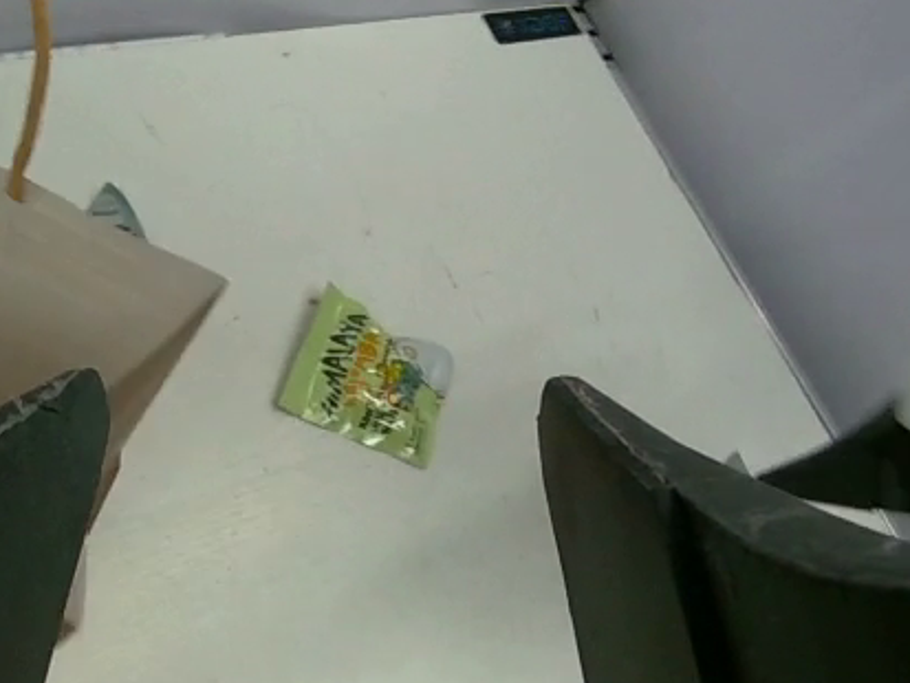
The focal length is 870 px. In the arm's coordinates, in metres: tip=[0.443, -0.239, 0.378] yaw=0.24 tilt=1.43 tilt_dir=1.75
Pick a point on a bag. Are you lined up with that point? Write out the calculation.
Bag: at (49, 287)
Where the gripper would land if lowered vertically: (63, 660)
Offset right in the picture ≈ -0.045 m
Offset up in the picture ≈ 0.074 m
Picture right, in the arm's axes = (cos(yaw), sin(yaw)) = (cos(0.24), sin(0.24)) = (0.971, 0.238)
Picture up, in the arm's axes = (-sin(yaw), cos(yaw)) = (-0.238, 0.971)
Move = offset right · picture right + offset up · picture up = -0.045 · (0.971, 0.238) + 0.074 · (-0.238, 0.971) = (-0.061, 0.061) m
Target = tip + move = (0.443, -0.239) + (-0.061, 0.061) = (0.382, -0.178) m
Distance to move = √((-0.061)² + 0.061²) = 0.086 m
Lined up (within 0.02 m)? 0.086 ≥ 0.02, so no
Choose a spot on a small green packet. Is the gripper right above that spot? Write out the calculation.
Small green packet: at (369, 386)
Where the gripper would land if lowered vertically: (63, 660)
Offset right in the picture ≈ 0.159 m
Offset up in the picture ≈ 0.171 m
Picture right, in the arm's axes = (cos(yaw), sin(yaw)) = (cos(0.24), sin(0.24)) = (0.971, 0.238)
Picture up, in the arm's axes = (-sin(yaw), cos(yaw)) = (-0.238, 0.971)
Move = offset right · picture right + offset up · picture up = 0.159 · (0.971, 0.238) + 0.171 · (-0.238, 0.971) = (0.114, 0.204) m
Target = tip + move = (0.443, -0.239) + (0.114, 0.204) = (0.557, -0.035) m
Distance to move = √(0.114² + 0.204²) = 0.234 m
Lined up (within 0.02 m)? 0.234 ≥ 0.02, so no
